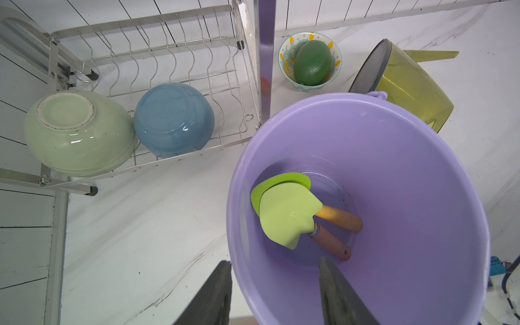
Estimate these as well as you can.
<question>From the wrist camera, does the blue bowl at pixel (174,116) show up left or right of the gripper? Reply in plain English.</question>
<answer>From what I can see, left.</answer>
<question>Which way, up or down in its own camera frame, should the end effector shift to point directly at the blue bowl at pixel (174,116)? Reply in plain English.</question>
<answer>Up, in the camera frame.</answer>
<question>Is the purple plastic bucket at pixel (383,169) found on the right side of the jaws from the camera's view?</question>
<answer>yes</answer>
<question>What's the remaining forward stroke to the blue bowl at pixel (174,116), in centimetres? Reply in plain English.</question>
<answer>18.7 centimeters or so.</answer>
